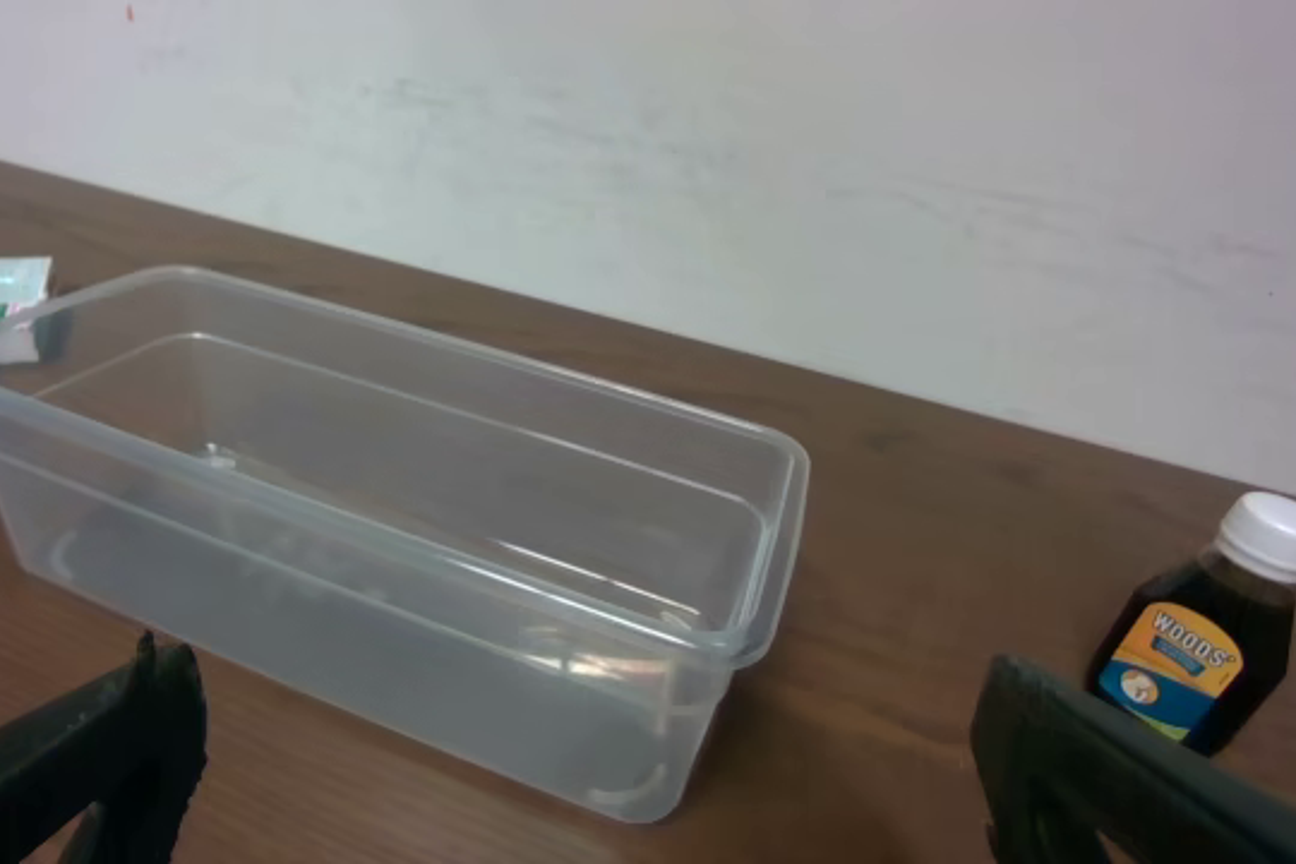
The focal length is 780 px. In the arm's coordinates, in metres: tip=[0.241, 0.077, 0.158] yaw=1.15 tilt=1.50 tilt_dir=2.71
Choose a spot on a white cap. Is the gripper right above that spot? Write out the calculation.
White cap: at (1278, 536)
Going straight down, the gripper lands: below the picture
Offset right in the picture: about 0.244 m
Offset up in the picture: about 0.150 m
Picture right, in the arm's axes = (cos(yaw), sin(yaw)) = (cos(1.15), sin(1.15)) = (0.408, 0.913)
Picture up, in the arm's axes = (-sin(yaw), cos(yaw)) = (-0.913, 0.408)
Move = offset right * picture right + offset up * picture up = 0.244 * (0.408, 0.913) + 0.150 * (-0.913, 0.408) = (-0.037, 0.284) m
Goal = tip + move = (0.241, 0.077) + (-0.037, 0.284) = (0.204, 0.361) m
Distance to move = sqrt((-0.037)^2 + 0.284^2) = 0.286 m
Lined up (within 0.02 m)? 0.286 >= 0.02, so no
